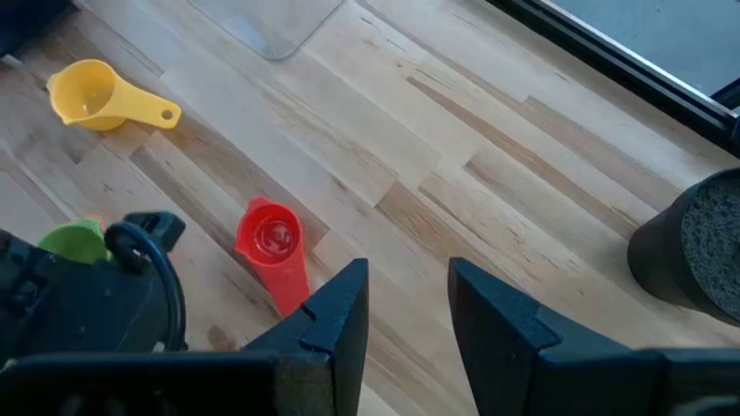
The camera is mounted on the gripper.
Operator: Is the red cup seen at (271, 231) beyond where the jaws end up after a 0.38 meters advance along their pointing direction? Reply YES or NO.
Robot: NO
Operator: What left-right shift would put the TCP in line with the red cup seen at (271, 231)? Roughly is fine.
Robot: Lining my fingers up with the red cup seen at (271, 231) takes a sideways move of 0.12 meters left.
